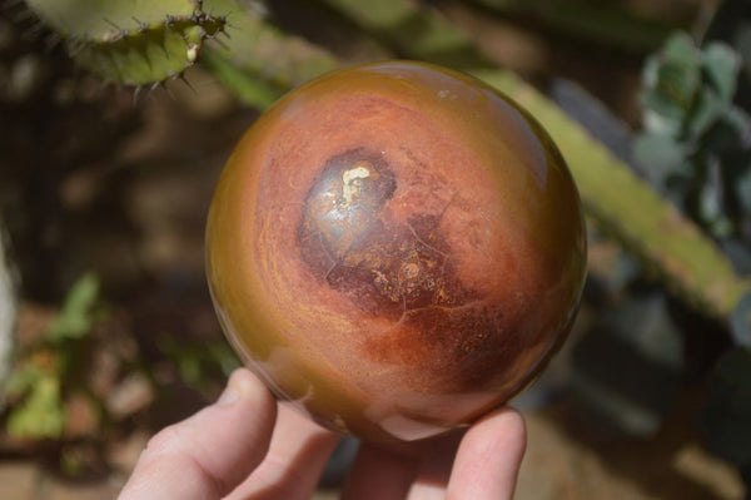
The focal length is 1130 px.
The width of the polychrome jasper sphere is 9.5 centimetres.
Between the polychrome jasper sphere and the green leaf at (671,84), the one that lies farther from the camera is the green leaf.
